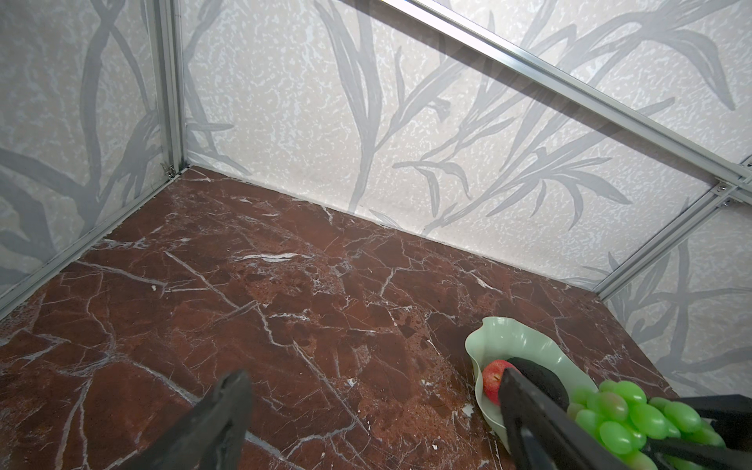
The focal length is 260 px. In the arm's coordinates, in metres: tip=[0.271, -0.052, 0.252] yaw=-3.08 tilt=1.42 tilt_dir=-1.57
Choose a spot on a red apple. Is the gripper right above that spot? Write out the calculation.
Red apple: pixel (489, 385)
Going straight down, the gripper lands: below the image
Gap right in the image ≈ 0.255 m
Gap up in the image ≈ 0.135 m
Image right, in the arm's axes = (cos(yaw), sin(yaw)) = (cos(-3.08), sin(-3.08)) = (-0.998, -0.062)
Image up, in the arm's axes = (-sin(yaw), cos(yaw)) = (0.062, -0.998)
Move = gap right * image right + gap up * image up = 0.255 * (-0.998, -0.062) + 0.135 * (0.062, -0.998) = (-0.246, -0.151) m
New position = tip + move = (0.271, -0.052) + (-0.246, -0.151) = (0.025, -0.203) m
Distance to move = sqrt((-0.246)^2 + (-0.151)^2) = 0.289 m
Lined up (within 0.02 m)? 0.289 >= 0.02, so no
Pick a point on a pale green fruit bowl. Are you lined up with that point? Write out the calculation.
Pale green fruit bowl: pixel (502, 340)
Going straight down, the gripper lands: below the image
Gap right in the image ≈ 0.297 m
Gap up in the image ≈ 0.201 m
Image right, in the arm's axes = (cos(yaw), sin(yaw)) = (cos(-3.08), sin(-3.08)) = (-0.998, -0.062)
Image up, in the arm's axes = (-sin(yaw), cos(yaw)) = (0.062, -0.998)
Move = gap right * image right + gap up * image up = 0.297 * (-0.998, -0.062) + 0.201 * (0.062, -0.998) = (-0.284, -0.219) m
New position = tip + move = (0.271, -0.052) + (-0.284, -0.219) = (-0.013, -0.271) m
Distance to move = sqrt((-0.284)^2 + (-0.219)^2) = 0.359 m
Lined up (within 0.02 m)? 0.359 >= 0.02, so no
